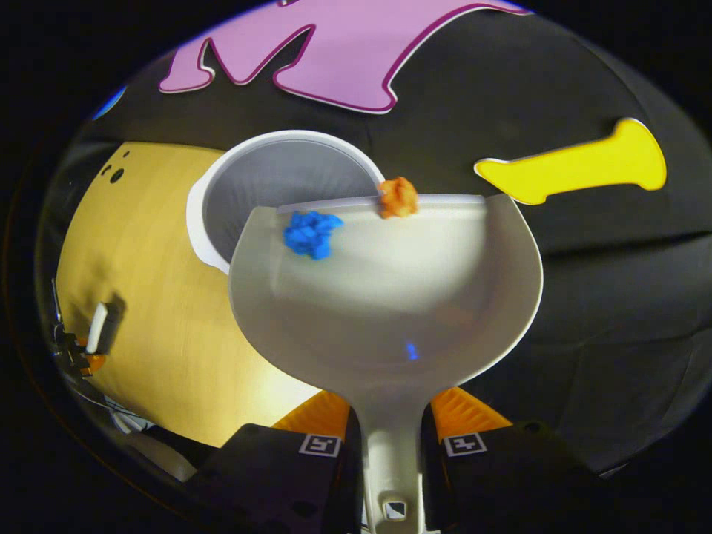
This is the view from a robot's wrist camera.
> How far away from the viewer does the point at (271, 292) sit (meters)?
0.180 meters
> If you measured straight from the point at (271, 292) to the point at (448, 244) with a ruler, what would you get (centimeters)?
14.5 centimeters
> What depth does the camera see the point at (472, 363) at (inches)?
4.6 inches
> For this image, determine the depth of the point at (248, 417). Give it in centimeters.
36.0 centimeters
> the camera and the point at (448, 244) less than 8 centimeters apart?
Nope
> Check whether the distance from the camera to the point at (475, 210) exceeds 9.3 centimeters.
Yep
